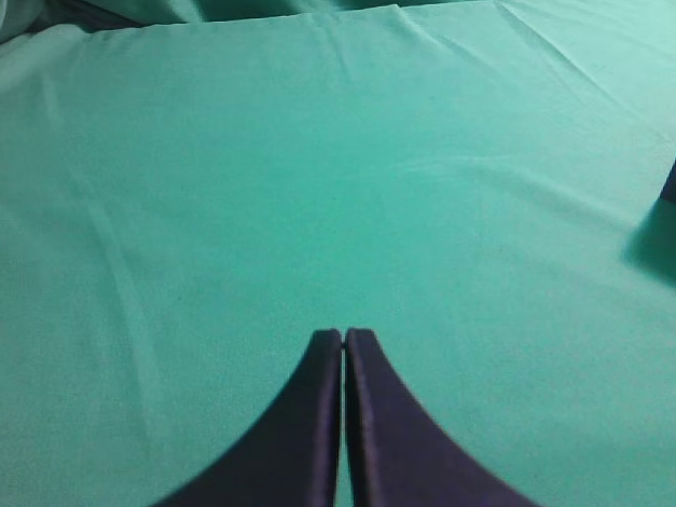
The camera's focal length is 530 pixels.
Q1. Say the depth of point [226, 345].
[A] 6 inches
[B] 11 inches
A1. B

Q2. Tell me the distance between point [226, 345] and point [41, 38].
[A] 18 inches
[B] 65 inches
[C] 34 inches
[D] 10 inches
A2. A

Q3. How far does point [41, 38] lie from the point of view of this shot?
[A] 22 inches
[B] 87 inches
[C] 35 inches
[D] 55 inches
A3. A

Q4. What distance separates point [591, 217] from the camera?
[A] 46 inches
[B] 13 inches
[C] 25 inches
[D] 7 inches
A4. B

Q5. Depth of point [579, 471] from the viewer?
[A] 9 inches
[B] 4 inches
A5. A

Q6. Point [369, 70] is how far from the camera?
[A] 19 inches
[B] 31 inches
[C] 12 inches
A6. A

